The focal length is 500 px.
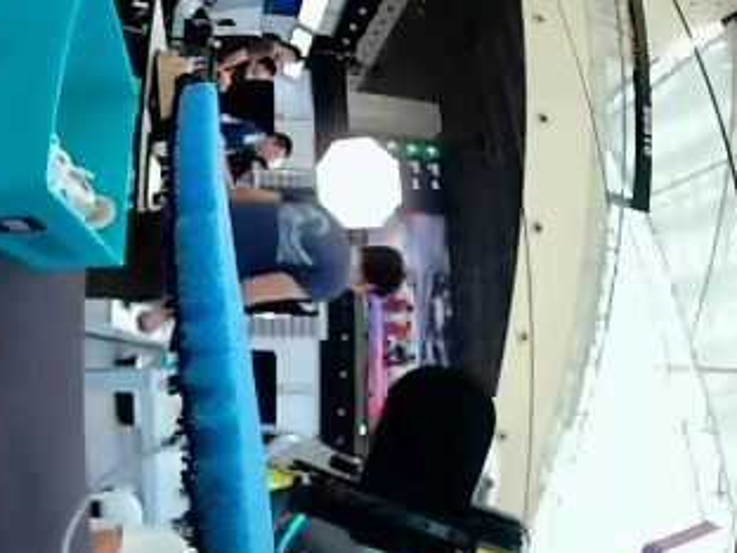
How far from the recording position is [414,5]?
6.973 meters

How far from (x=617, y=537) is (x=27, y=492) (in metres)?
5.363

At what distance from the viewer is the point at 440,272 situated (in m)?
6.657

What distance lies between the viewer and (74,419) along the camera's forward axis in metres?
0.786

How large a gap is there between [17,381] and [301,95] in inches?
266.82

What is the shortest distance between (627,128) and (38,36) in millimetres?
5952

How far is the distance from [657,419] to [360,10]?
6.747 meters

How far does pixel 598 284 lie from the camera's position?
5.271 m

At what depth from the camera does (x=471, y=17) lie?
605.9cm

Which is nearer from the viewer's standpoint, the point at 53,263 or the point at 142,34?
the point at 53,263

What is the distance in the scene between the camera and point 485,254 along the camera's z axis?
6185 mm

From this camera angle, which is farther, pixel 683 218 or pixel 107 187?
pixel 683 218

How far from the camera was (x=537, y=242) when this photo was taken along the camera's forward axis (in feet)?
17.616

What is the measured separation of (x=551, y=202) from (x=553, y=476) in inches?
121.80

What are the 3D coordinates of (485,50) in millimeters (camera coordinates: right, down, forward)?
(1602, -2939, 5922)

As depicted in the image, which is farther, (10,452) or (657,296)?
(657,296)

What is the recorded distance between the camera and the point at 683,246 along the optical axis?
4440 mm

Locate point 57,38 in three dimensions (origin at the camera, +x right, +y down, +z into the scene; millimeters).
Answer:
(-253, -225, 343)

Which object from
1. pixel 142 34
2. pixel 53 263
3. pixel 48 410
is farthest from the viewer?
pixel 142 34

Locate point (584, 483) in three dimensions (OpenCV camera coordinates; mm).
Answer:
(2501, 2122, 4862)

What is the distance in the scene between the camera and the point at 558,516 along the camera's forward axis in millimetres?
5020

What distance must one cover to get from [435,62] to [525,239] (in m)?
3.197

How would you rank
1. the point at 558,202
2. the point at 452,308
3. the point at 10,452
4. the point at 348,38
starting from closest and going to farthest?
the point at 10,452
the point at 558,202
the point at 452,308
the point at 348,38
